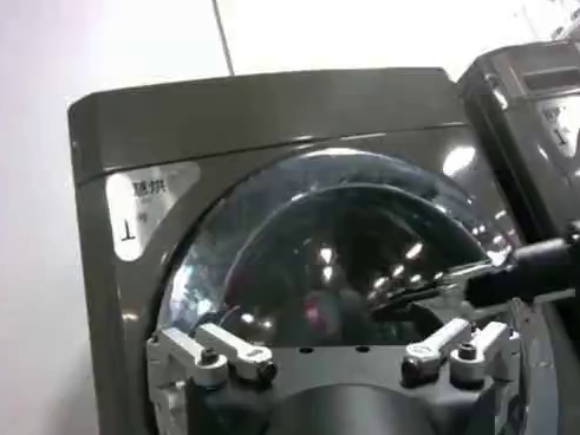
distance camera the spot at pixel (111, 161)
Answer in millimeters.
553
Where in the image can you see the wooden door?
no wooden door in view
